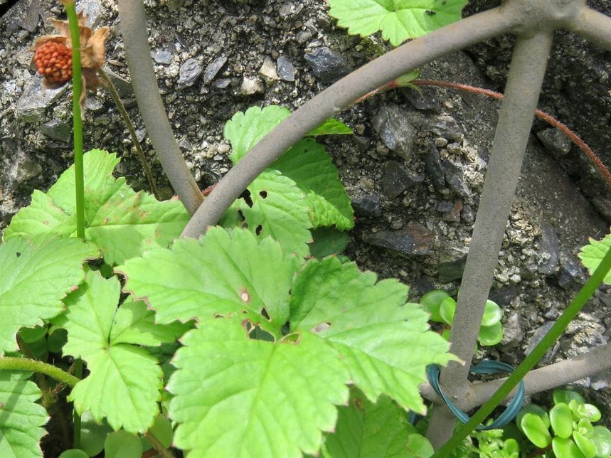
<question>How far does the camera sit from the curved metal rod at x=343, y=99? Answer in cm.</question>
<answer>Around 9.0 centimetres.</answer>
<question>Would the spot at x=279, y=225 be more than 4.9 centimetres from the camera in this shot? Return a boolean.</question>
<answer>True</answer>
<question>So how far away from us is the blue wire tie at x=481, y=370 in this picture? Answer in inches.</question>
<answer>4.8 inches or so.</answer>
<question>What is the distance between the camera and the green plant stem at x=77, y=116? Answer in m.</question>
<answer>0.095 metres.</answer>
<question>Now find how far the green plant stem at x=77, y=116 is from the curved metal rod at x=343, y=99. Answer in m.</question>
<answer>roughly 0.032 metres</answer>
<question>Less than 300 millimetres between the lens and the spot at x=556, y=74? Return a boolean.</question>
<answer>True</answer>
